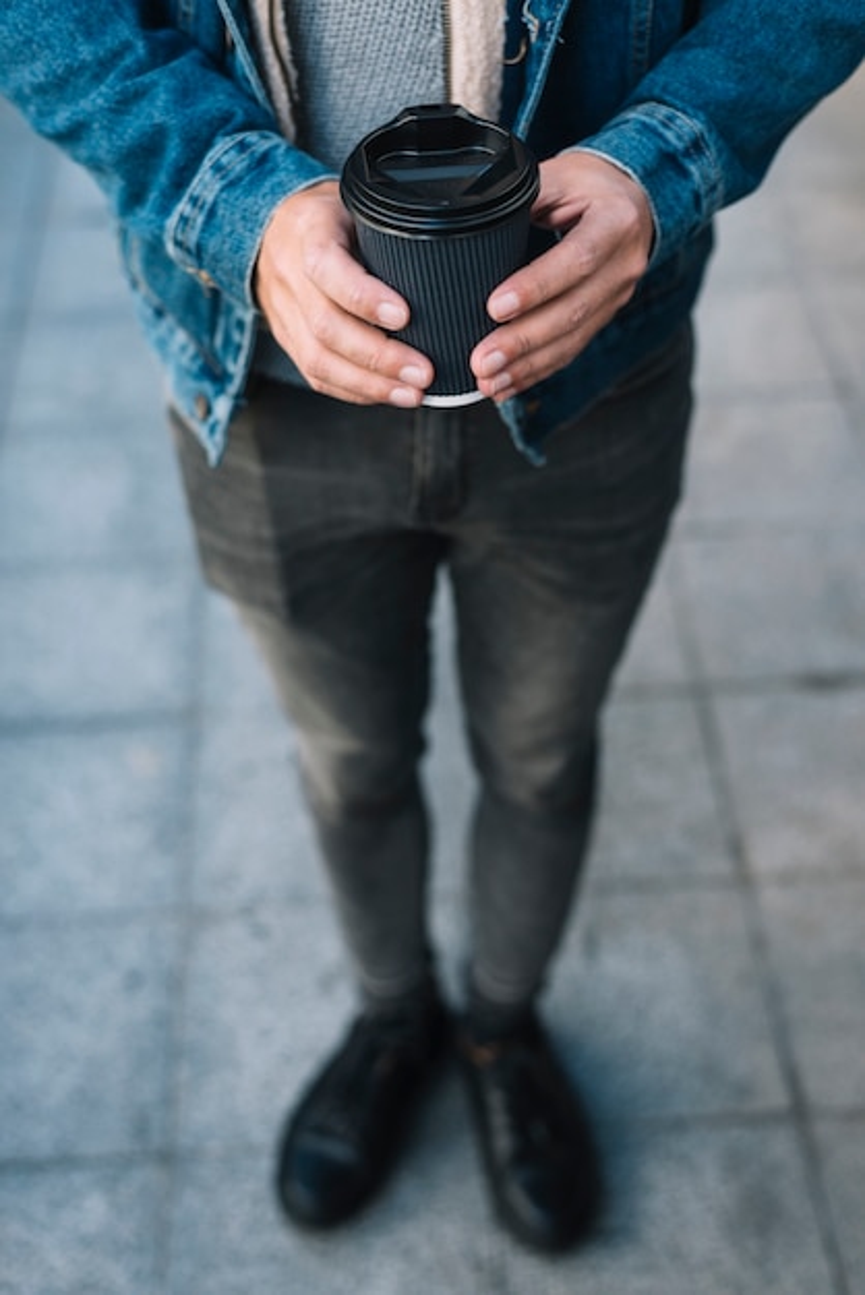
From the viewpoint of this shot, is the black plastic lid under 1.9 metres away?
yes
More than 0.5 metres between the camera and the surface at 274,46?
yes
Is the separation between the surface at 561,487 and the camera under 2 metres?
yes
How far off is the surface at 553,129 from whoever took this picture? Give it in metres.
1.181 metres
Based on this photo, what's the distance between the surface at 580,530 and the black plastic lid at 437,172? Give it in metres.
0.311 metres
